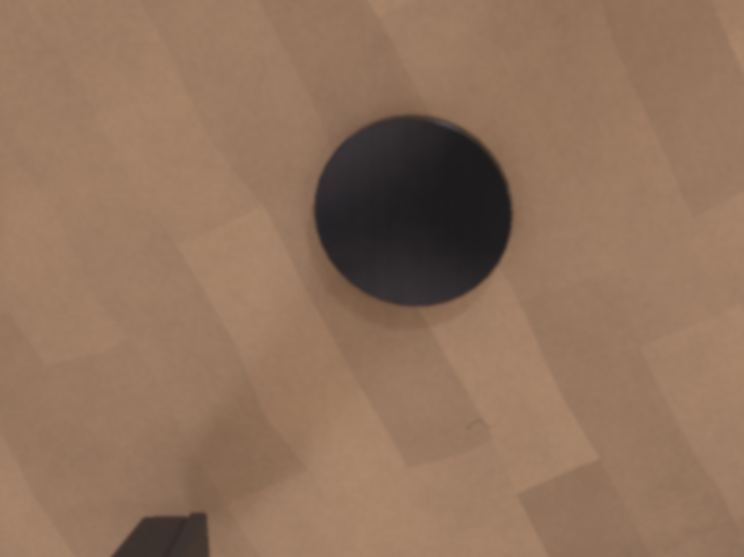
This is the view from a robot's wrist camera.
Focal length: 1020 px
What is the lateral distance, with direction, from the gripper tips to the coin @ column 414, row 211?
1.0 cm to the left
